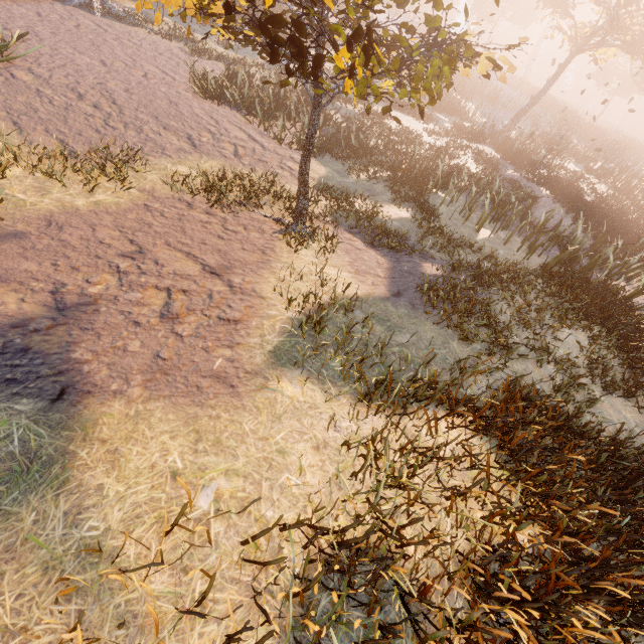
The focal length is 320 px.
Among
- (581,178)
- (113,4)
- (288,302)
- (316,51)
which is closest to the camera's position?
(288,302)

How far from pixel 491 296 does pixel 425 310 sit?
2.07m

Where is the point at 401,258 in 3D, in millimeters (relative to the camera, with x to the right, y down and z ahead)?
(1899, -1517, 7645)

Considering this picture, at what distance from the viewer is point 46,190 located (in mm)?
6008

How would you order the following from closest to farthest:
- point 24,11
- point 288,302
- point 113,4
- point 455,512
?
point 455,512 < point 288,302 < point 24,11 < point 113,4

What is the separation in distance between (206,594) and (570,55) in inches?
1153

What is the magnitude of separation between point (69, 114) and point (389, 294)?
356 inches

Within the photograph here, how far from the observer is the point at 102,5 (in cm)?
1498

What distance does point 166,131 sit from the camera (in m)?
9.02

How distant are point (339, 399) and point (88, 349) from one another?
2827 millimetres

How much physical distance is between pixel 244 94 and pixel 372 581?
1448 centimetres

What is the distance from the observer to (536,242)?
10188 mm

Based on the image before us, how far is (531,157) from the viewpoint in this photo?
20.9 metres

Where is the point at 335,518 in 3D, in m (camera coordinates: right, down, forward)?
(0.11, 1.57, 2.58)

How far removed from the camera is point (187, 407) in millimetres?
3238

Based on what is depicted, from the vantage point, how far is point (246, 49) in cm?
1844

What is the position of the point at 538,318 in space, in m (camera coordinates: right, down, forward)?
(4.58, -0.07, 6.80)

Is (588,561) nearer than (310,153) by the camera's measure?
Yes

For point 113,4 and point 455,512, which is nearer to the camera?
point 455,512

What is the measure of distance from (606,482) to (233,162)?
9780 mm

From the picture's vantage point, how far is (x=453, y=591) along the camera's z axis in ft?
8.60

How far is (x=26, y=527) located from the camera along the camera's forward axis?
7.25 feet
